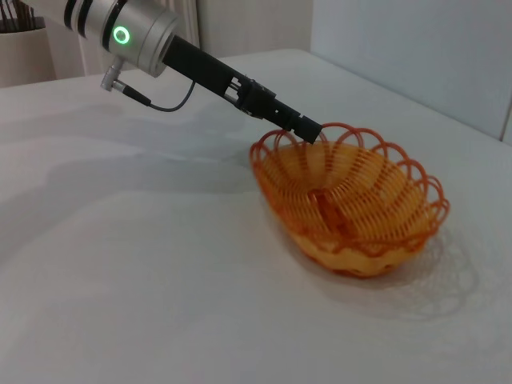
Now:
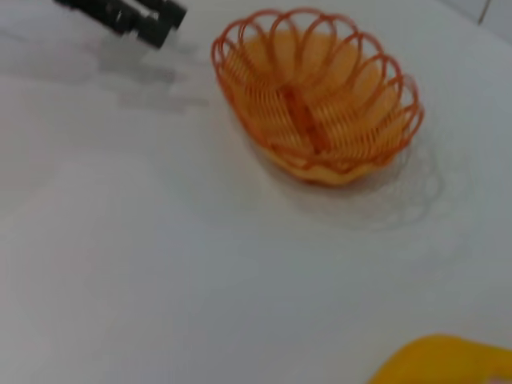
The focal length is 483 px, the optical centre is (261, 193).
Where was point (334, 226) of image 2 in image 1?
[366, 314]
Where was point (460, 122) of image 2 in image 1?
[491, 224]
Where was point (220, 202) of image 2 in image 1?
[250, 289]
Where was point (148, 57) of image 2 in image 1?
[191, 166]
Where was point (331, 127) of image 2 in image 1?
[361, 224]
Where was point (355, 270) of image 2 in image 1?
[390, 359]
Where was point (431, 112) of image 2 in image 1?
[461, 214]
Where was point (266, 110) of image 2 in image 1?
[297, 209]
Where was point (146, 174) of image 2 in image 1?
[180, 262]
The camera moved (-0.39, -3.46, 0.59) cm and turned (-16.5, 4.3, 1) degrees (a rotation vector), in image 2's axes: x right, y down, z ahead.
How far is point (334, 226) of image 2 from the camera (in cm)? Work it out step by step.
Match in image 1: (366, 314)
Lens distortion: small
Without the rotation = (366, 314) rotated by (16.5, -4.3, -1) degrees = (327, 170)
Parallax in y = 170 − 226 = -56 px
Pixels from centre = 170 − 193 = -23 px
Depth = (focal length × move down − pixels from centre × move ahead) / parallax = (483 × (-3.46) − (-23) × 0.59) / (-56) = (-1671.18 − (-13.57)) / (-56) = -1657.61 / (-56) = 29.6 cm
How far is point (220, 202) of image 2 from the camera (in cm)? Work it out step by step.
Match in image 1: (250, 289)
Lens distortion: small
Without the rotation = (250, 289) rotated by (16.5, -4.3, -1) degrees = (214, 149)
Parallax in y = 149 − 202 = -53 px
Pixels from centre = 149 − 193 = -44 px
Depth = (focal length × move down − pixels from centre × move ahead) / parallax = (483 × (-3.46) − (-44) × 0.59) / (-53) = (-1671.18 − (-25.96)) / (-53) = -1645.22 / (-53) = 31.0 cm
